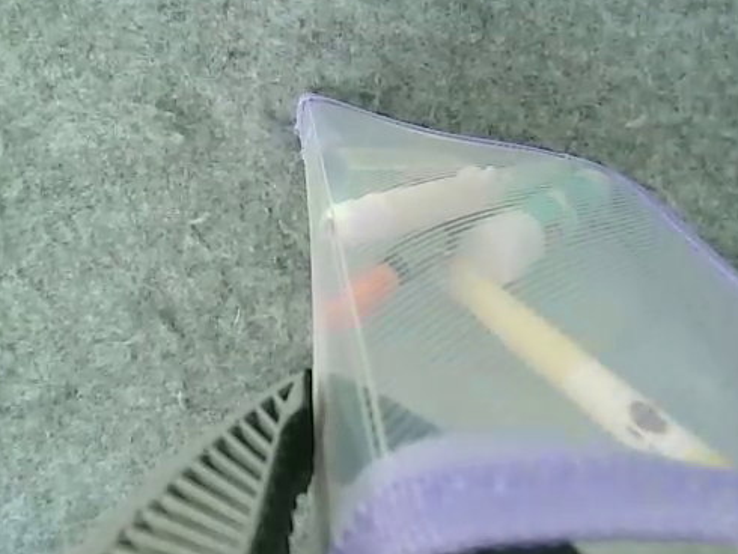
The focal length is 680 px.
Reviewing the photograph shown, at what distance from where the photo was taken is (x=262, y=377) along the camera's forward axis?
0.271 meters

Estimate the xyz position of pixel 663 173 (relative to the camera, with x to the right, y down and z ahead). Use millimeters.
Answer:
(122, -43, 283)

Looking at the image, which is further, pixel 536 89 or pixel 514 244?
pixel 536 89

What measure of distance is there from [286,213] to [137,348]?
0.079 meters

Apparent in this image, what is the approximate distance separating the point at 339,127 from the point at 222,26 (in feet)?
0.199

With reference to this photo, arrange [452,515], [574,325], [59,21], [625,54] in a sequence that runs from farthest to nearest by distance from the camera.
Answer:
[625,54], [59,21], [574,325], [452,515]

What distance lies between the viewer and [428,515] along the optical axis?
0.091 meters

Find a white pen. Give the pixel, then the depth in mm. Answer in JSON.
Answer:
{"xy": [408, 203], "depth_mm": 235}

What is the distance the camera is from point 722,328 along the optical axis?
0.261 meters

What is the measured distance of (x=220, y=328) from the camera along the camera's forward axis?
0.882ft

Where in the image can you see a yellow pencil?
[553, 356]

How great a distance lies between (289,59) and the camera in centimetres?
26.7

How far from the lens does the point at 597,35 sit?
0.914ft

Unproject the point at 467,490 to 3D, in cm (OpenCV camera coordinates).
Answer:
(1.4, 3.0, 9.6)

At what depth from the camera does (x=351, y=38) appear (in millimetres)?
269

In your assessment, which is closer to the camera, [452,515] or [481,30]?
[452,515]

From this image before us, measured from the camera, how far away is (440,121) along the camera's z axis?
10.78 inches

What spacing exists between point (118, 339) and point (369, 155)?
12.1 cm

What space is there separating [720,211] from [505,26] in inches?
4.67
